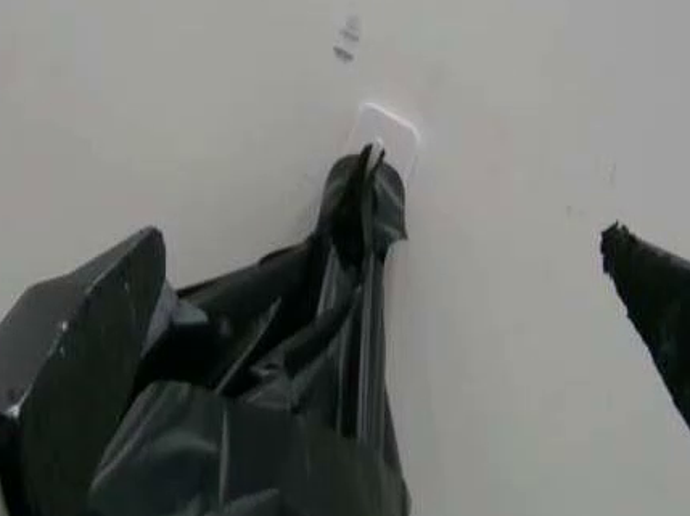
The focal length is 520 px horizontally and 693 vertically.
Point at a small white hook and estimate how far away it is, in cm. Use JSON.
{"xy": [390, 139], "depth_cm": 40.0}
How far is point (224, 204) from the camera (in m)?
0.407
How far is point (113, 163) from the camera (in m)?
0.418
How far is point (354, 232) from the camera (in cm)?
35.2
